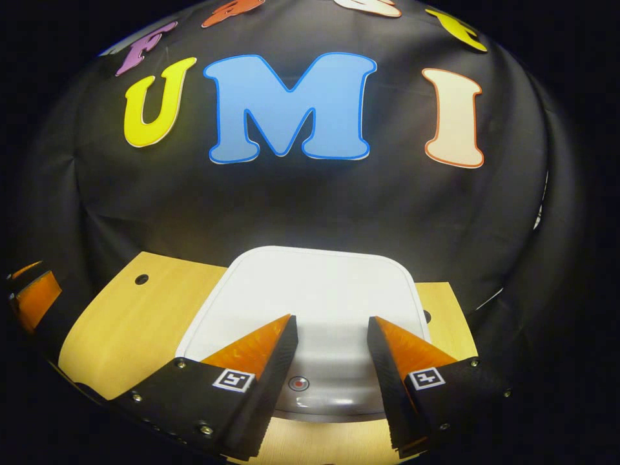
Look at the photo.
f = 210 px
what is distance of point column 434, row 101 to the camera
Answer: Roughly 28.4 centimetres.
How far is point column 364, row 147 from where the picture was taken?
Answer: Roughly 36.3 centimetres.
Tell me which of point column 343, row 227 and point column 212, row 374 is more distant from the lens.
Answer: Point column 343, row 227.
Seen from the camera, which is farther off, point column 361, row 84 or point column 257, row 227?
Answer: Point column 257, row 227.
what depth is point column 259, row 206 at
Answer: Roughly 45.8 centimetres.
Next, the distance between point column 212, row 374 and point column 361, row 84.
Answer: Roughly 46.6 centimetres.
